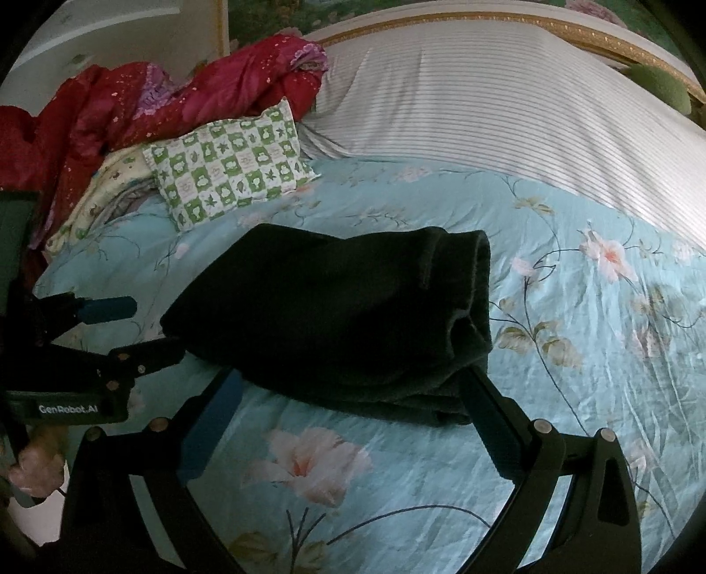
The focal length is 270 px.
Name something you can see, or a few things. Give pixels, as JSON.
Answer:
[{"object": "gold-framed headboard", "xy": [532, 20]}]

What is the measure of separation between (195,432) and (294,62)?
676 mm

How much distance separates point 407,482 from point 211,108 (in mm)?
666

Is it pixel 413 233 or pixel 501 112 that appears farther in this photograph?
pixel 501 112

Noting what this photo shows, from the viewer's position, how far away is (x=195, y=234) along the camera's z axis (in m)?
0.39

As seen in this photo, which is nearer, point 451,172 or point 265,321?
point 265,321

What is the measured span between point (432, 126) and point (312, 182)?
285 millimetres

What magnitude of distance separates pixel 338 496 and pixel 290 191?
21.46 inches

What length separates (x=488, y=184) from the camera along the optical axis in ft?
1.30

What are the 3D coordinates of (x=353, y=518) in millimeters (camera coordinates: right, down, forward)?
(2, 118, 107)

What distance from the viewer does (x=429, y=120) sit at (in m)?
0.45

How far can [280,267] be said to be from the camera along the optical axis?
0.20 meters

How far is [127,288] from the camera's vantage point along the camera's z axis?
0.990ft

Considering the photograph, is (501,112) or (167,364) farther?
(501,112)

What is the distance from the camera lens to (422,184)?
0.45 metres

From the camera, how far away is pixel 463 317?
5.33 inches

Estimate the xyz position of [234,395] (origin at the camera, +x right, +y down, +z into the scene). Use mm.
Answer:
(-48, 43, 101)

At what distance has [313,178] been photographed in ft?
1.91
